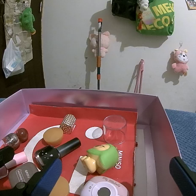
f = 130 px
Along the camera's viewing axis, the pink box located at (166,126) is 15.1 cm out.
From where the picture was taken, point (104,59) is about 123.0 cm away.
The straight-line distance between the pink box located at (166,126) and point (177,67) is 107.8 cm.
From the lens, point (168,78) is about 114.5 cm away.
